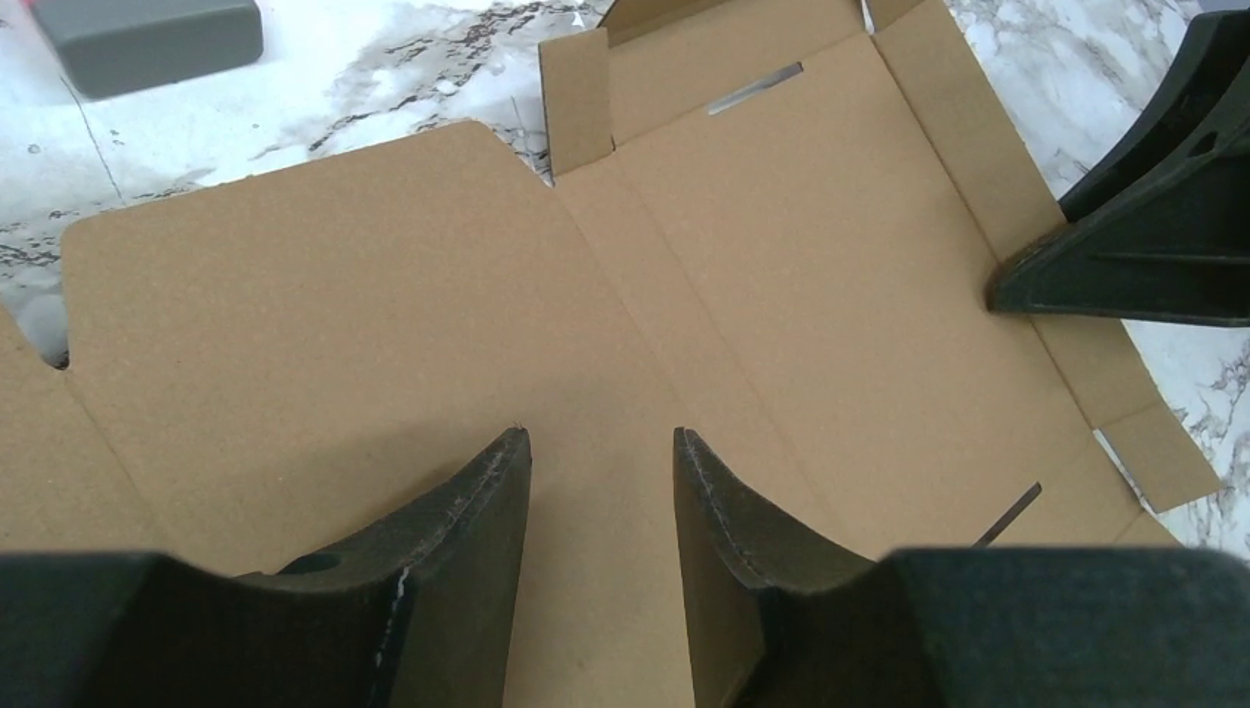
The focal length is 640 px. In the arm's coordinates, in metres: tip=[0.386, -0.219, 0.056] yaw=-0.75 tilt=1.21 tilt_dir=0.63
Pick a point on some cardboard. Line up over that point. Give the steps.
Cardboard: pixel (375, 303)
Where the gripper would land: (551, 461)
Gap right in the image ≈ -0.050 m
Gap up in the image ≈ 0.039 m
Image right, in the arm's axes = (cos(yaw), sin(yaw)) = (cos(-0.75), sin(-0.75)) = (0.732, -0.682)
Image up, in the arm's axes = (-sin(yaw), cos(yaw)) = (0.682, 0.732)
Move = gap right × image right + gap up × image up = -0.050 × (0.732, -0.682) + 0.039 × (0.682, 0.732) = (-0.010, 0.063) m
New position = tip + move = (0.386, -0.219) + (-0.010, 0.063) = (0.376, -0.156) m
Distance to move = √((-0.010)² + 0.063²) = 0.064 m
Lined up before moving (within 0.02 m)? 0.064 ≥ 0.02, so no
